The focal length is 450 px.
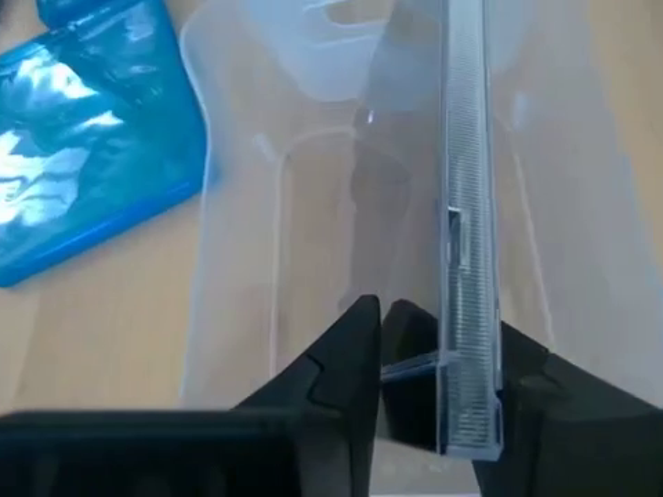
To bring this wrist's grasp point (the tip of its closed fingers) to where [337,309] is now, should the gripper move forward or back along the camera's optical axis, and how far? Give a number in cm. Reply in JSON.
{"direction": "forward", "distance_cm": 9.3}

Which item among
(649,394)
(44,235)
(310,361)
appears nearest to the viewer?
(310,361)

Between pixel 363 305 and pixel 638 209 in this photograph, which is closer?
pixel 363 305

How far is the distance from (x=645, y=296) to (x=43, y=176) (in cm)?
31.1

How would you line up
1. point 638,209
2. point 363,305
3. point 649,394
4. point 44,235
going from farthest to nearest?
point 44,235, point 638,209, point 649,394, point 363,305

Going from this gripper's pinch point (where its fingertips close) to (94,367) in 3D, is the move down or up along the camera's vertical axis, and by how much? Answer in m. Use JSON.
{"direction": "down", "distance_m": 0.039}

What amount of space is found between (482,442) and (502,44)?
0.233 m

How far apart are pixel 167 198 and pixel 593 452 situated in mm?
232

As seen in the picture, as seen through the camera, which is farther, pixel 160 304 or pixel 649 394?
pixel 160 304

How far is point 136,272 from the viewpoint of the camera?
0.782 ft

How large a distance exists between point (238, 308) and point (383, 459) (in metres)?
0.093

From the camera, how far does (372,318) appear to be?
0.295ft

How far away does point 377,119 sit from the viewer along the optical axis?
233 millimetres

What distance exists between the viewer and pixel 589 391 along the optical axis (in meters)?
0.060

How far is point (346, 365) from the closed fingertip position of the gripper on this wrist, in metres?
0.042

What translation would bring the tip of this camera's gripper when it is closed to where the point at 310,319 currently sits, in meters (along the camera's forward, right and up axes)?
(0.095, -0.029, -0.014)

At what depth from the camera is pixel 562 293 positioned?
6.99 inches

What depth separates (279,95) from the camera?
0.261 metres

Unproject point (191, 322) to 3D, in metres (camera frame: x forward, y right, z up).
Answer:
(0.219, -0.066, -0.035)

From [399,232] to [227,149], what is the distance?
113mm

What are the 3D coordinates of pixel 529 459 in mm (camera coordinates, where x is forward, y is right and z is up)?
(63, 29, -31)

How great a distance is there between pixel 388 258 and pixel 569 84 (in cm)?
12.8

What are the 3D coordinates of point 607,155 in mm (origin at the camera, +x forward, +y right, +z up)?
(196, 127, 43)

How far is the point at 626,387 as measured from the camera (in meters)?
0.158

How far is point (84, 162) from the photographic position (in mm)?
263

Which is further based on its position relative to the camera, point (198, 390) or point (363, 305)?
point (198, 390)

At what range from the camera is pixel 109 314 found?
23.2cm
